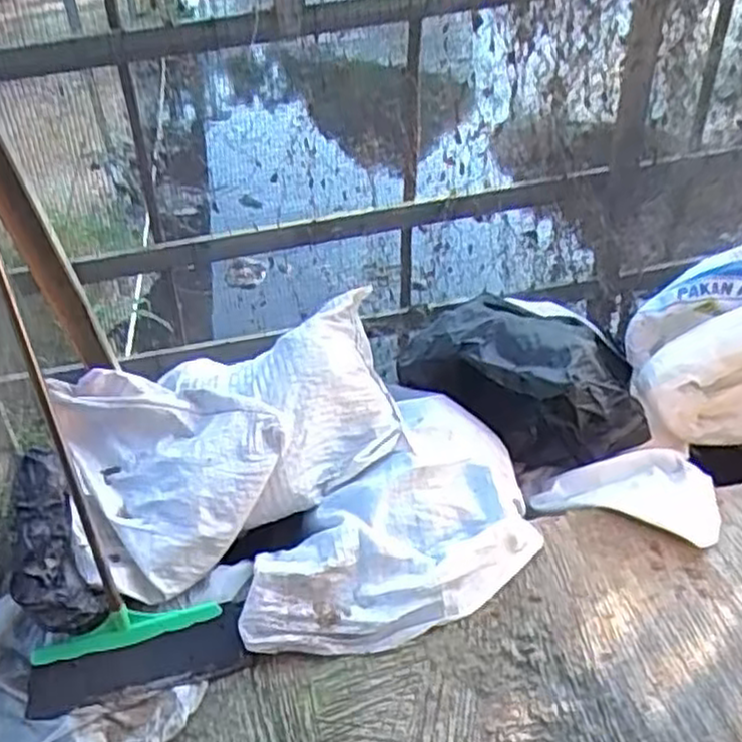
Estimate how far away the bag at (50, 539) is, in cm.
139.8
